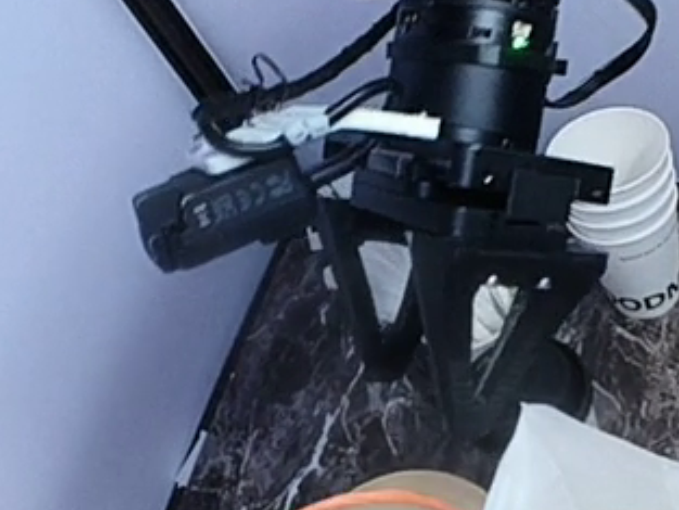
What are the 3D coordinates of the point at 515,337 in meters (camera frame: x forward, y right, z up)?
(0.246, 0.059, -0.028)

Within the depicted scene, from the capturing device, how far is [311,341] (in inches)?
29.23

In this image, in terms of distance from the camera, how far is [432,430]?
599 millimetres

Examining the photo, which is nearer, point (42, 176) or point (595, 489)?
point (595, 489)

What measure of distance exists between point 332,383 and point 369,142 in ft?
1.580

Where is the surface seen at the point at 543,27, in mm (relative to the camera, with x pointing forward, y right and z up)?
(236, 66, 78)

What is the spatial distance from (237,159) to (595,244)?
14.02 inches

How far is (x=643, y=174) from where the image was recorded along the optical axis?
471 millimetres

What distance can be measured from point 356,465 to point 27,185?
1.247ft

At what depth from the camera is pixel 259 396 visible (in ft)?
2.394

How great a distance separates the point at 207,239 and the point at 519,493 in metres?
0.145

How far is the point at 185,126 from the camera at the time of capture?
2.597ft

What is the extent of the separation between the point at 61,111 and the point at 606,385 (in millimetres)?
536

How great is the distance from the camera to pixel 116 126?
716mm

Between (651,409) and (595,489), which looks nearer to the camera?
(595,489)

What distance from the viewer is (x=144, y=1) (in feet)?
2.381

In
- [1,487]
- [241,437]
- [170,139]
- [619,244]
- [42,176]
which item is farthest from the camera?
[170,139]

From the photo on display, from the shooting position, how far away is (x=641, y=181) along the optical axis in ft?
1.492

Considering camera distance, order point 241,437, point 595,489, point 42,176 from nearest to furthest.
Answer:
point 595,489 < point 42,176 < point 241,437

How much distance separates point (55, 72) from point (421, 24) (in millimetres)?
518

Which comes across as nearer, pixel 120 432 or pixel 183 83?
pixel 120 432

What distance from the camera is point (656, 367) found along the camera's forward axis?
532 mm

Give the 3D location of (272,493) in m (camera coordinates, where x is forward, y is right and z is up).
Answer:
(0.639, -0.063, -0.210)
